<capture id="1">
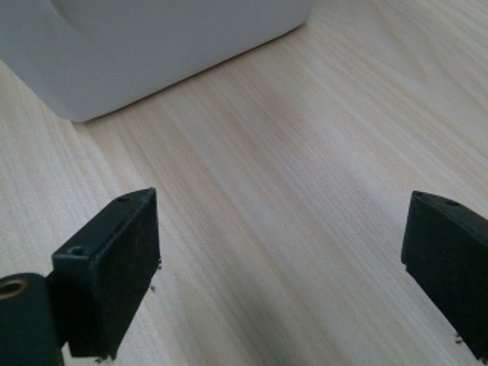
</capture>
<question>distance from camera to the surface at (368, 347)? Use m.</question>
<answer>0.134 m</answer>
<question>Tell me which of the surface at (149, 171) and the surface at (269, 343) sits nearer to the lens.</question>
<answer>the surface at (269, 343)</answer>
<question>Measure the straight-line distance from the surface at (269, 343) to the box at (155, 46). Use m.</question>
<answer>0.140 m</answer>
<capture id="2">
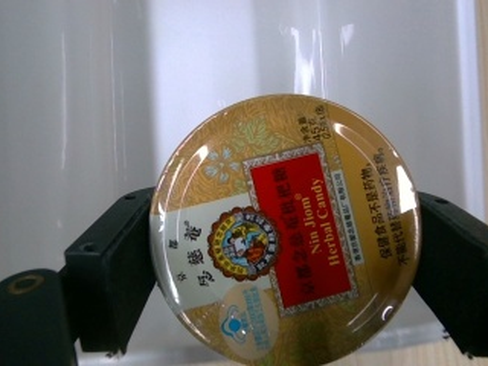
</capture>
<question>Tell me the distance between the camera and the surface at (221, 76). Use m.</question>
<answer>0.239 m</answer>
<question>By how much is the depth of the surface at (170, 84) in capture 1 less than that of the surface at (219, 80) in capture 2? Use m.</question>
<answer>0.059 m</answer>
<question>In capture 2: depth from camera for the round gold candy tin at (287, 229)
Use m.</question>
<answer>0.068 m</answer>
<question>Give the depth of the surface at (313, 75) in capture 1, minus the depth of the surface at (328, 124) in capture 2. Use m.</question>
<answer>0.119 m</answer>
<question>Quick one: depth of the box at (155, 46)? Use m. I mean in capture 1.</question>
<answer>0.153 m</answer>
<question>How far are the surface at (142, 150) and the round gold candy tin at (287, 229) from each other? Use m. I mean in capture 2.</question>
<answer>0.188 m</answer>
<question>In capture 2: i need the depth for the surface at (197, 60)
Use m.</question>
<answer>0.238 m</answer>
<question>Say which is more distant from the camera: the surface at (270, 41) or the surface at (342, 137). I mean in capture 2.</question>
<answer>the surface at (270, 41)</answer>
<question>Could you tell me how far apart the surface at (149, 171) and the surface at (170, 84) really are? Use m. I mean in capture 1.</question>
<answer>0.050 m</answer>
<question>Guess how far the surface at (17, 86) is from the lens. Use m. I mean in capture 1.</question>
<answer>0.188 m</answer>
